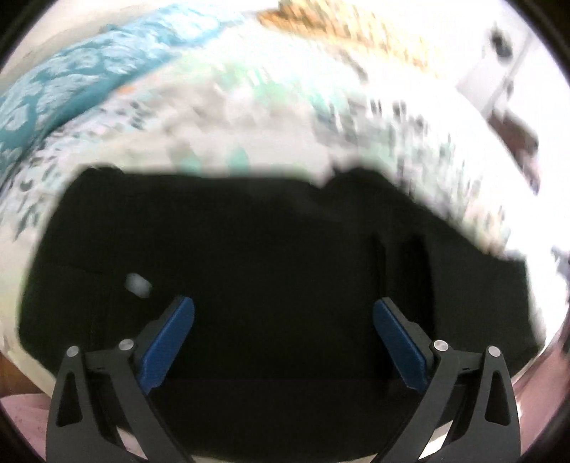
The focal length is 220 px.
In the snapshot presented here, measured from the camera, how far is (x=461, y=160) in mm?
339

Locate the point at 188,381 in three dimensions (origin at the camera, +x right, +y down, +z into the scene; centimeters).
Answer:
(-5.7, 8.9, 10.3)

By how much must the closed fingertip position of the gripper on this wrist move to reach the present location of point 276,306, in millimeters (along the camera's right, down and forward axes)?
(-3, 11, 7)

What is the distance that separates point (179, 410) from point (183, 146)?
9.82 inches

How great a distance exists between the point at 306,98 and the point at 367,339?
1.204 feet

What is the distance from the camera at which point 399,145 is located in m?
0.305

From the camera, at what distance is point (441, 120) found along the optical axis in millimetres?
424

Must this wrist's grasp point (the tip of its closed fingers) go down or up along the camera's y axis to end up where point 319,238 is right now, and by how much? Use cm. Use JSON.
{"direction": "up", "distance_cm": 3.3}

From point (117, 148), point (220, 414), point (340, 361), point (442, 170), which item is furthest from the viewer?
point (442, 170)

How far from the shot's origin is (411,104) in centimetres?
42.1

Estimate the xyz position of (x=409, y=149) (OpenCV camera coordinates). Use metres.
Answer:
(0.215, -0.146, 0.306)

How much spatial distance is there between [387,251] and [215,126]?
0.243 meters

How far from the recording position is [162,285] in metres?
0.130

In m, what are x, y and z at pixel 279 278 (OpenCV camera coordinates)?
(-0.002, 0.029, 0.148)

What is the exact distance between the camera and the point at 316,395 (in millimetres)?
111

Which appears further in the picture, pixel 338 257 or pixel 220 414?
pixel 338 257

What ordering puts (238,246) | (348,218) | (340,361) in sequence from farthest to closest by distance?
(348,218) → (238,246) → (340,361)

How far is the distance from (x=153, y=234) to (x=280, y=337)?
0.390ft

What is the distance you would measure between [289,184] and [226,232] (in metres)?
0.071

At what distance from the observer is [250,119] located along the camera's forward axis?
266 mm

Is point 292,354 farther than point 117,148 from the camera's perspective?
No

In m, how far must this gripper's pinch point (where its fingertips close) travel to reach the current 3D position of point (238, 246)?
0.047

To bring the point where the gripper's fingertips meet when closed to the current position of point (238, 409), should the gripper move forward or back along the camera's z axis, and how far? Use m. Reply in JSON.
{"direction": "back", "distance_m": 0.031}

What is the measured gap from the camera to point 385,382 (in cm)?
11.8

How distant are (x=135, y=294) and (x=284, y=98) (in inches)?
13.52

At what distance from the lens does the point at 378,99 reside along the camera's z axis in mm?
387

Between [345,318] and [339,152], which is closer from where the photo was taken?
[345,318]
